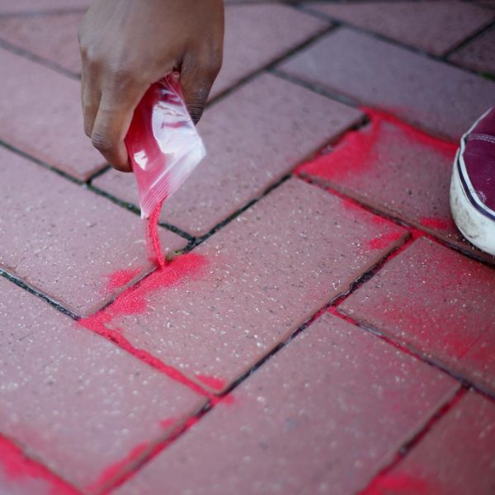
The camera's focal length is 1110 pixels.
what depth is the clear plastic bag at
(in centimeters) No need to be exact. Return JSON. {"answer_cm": 67}
